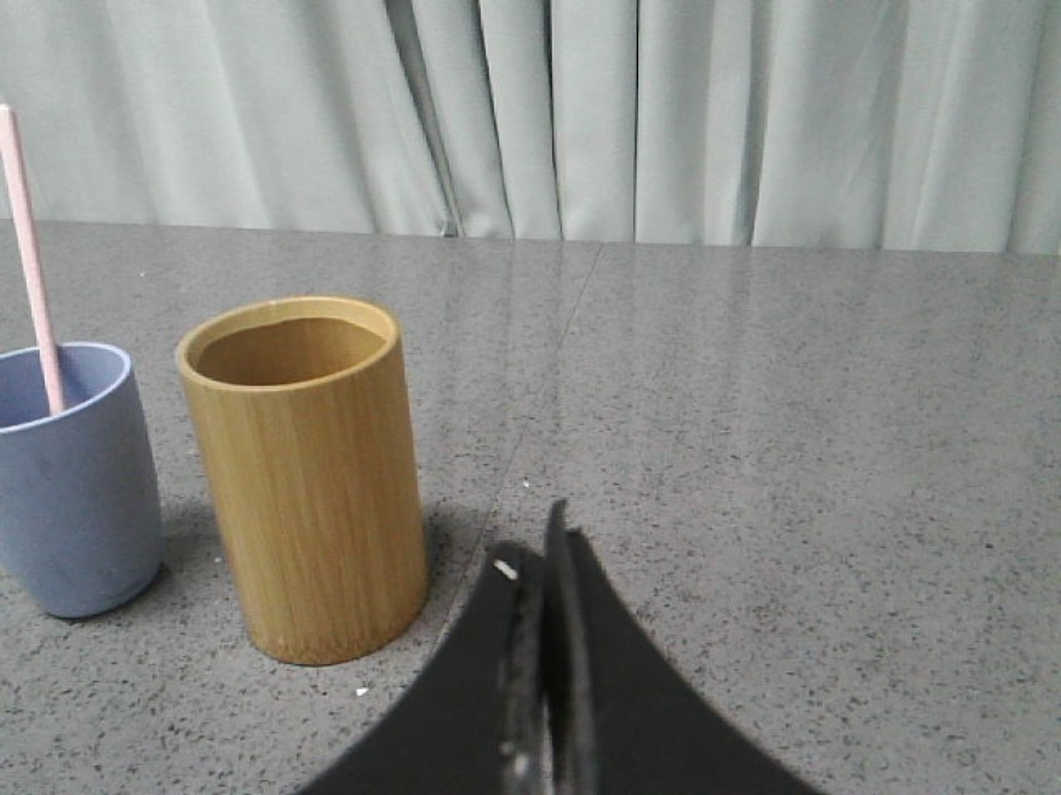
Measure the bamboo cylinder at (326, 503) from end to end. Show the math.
Actual size ≈ 15.0 cm
Endpoints: (277, 300), (362, 653)
Size in pixels = √((362 - 277)² + (653 - 300)²) = 363 px
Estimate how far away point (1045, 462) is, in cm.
43.8
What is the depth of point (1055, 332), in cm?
57.6
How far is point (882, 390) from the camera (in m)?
0.513
